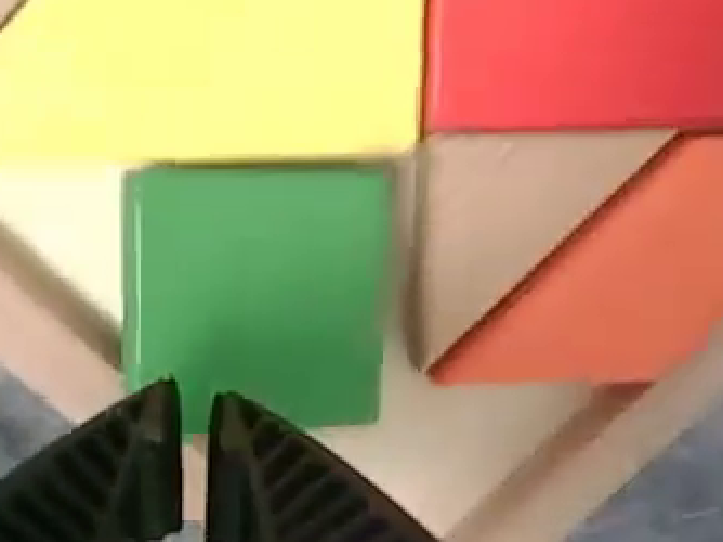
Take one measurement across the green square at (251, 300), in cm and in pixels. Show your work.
Real size ~ 3.7 cm
Opposite edges: (122, 300), (388, 300)
Size in pixels = 388 - 122 = 266 px
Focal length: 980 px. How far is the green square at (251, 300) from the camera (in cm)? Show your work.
Depth = focal length * real size / size in pixels = 980 * 3.7 / 266 = 13.6 cm
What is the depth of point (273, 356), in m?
0.138
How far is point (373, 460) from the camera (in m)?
0.154
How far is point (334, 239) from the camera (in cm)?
13.5
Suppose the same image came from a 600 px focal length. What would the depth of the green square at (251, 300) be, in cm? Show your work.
Depth = focal length * real size / size in pixels = 600 * 3.7 / 266 = 8.3 cm
